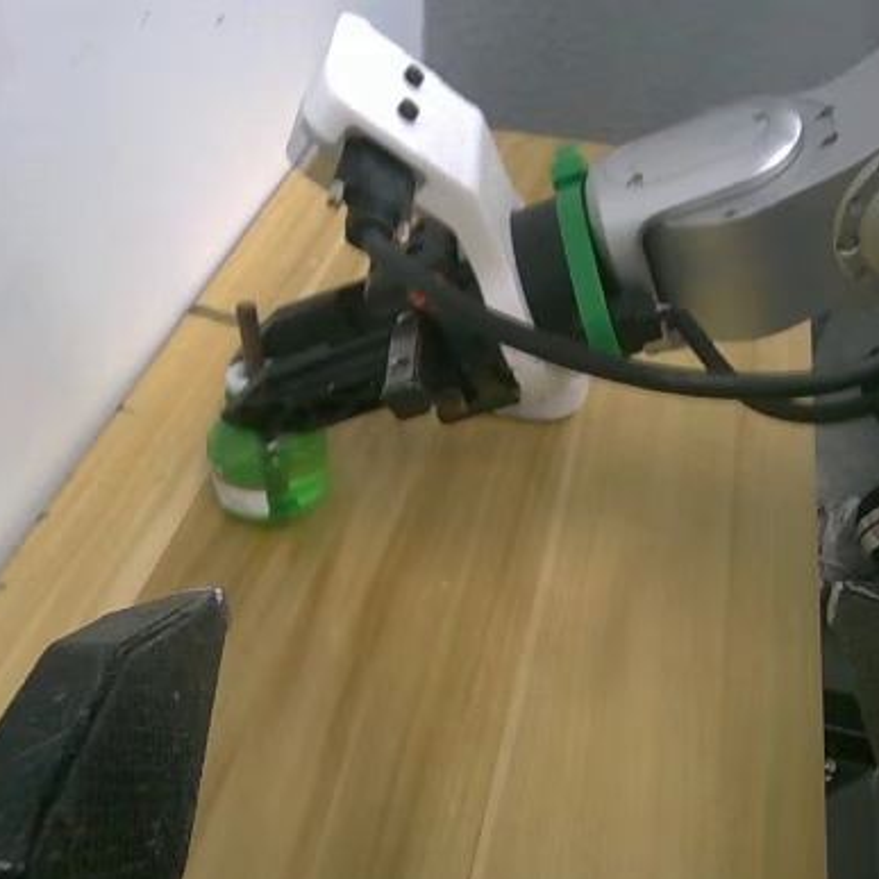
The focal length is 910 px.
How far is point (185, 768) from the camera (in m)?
0.090
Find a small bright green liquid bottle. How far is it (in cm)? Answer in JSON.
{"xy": [271, 482], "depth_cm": 32.9}
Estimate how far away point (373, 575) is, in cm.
32.4
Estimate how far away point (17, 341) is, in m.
0.316
